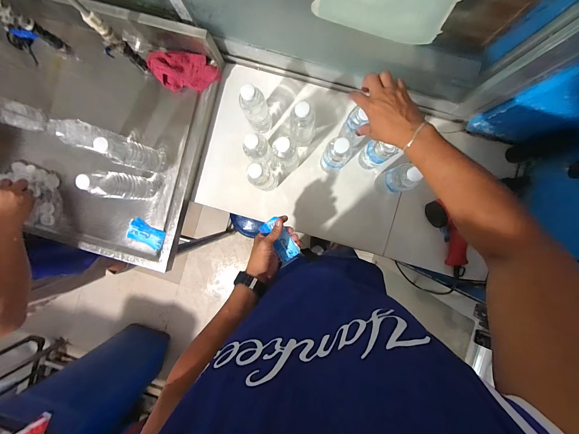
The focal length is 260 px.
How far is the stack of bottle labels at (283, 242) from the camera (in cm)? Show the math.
Edges: (266, 221), (293, 260)
Physical size ≈ 11.0 cm
Apparent size = √((293 − 266)² + (260 − 221)²) = 47 px
Distance = focal length × physical size ÷ apparent size = 260 × 11.0 ÷ 47 = 60.9 cm
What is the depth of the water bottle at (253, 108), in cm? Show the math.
Edges: (244, 84), (266, 132)
Physical size ≈ 12.9 cm
Apparent size = √((266 − 244)² + (132 − 84)²) = 53 px
Distance = focal length × physical size ÷ apparent size = 260 × 12.9 ÷ 53 = 63.3 cm
